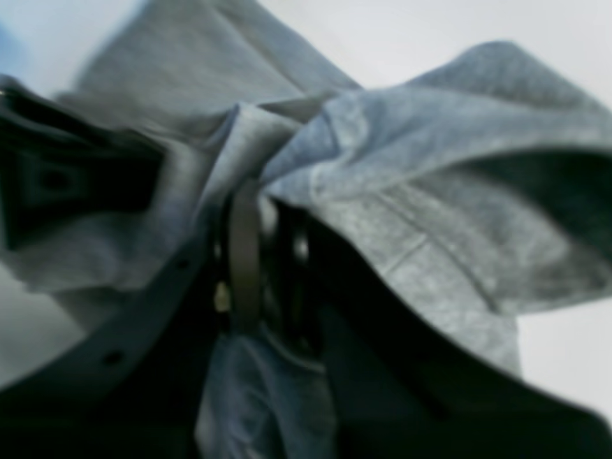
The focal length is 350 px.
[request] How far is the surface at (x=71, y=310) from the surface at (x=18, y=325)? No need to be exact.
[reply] 3 cm
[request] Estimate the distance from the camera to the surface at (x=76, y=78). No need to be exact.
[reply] 20 cm
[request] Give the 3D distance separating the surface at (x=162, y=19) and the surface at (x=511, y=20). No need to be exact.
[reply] 21 cm
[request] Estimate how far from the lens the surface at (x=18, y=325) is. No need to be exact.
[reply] 19 cm
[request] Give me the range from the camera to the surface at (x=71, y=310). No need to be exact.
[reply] 19 cm
